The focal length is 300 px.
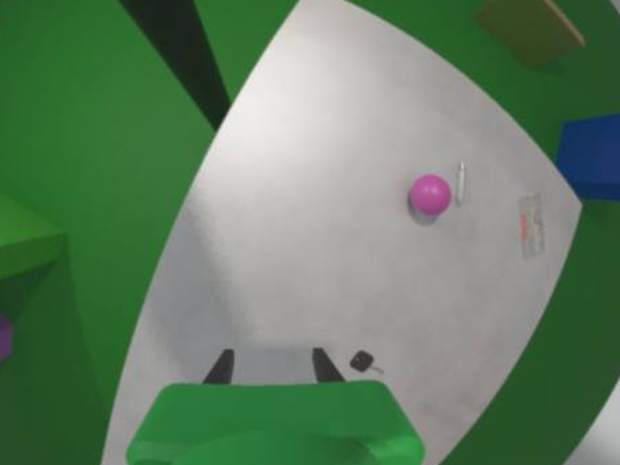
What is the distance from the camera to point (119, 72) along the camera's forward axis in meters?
1.031

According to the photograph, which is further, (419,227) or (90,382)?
(90,382)

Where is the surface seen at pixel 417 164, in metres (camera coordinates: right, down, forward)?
(0.117, -0.075, 0.304)

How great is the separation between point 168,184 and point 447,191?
1.123 m

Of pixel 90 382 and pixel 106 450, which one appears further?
pixel 90 382

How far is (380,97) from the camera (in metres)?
0.292

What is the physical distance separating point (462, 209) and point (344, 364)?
22.6 centimetres

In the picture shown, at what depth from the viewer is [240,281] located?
288 mm

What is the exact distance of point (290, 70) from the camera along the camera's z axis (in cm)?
27.6

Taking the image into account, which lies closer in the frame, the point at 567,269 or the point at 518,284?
the point at 518,284

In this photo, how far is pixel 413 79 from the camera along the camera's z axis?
11.62 inches

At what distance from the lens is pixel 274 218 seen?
28.7 centimetres

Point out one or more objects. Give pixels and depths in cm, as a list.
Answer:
- plug (461, 184): 30.5 cm
- ball (431, 194): 26.6 cm
- key (364, 363): 31.4 cm
- card (532, 225): 33.6 cm

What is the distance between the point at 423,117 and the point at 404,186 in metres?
0.083

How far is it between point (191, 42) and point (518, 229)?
54.2 cm

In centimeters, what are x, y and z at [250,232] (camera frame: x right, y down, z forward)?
(-5.8, 0.0, 28.5)

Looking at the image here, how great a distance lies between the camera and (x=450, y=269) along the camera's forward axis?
12.64 inches

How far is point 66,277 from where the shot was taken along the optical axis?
1069 mm
